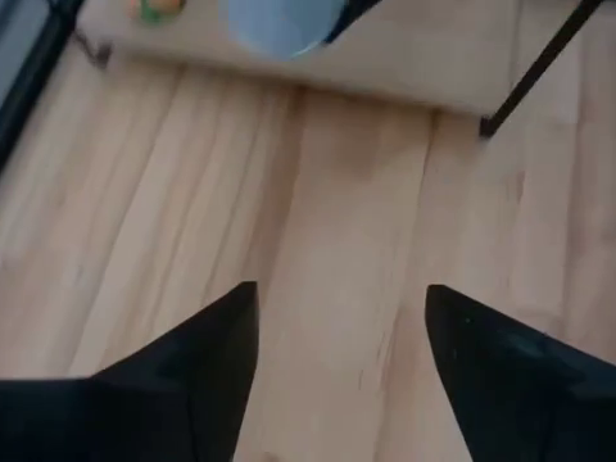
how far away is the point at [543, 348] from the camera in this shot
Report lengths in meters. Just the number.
0.070
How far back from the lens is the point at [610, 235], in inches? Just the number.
14.4
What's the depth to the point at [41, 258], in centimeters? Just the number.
36.9
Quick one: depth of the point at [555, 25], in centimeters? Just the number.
43.8
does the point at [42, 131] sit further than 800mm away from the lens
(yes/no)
no
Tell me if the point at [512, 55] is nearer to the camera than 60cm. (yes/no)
yes
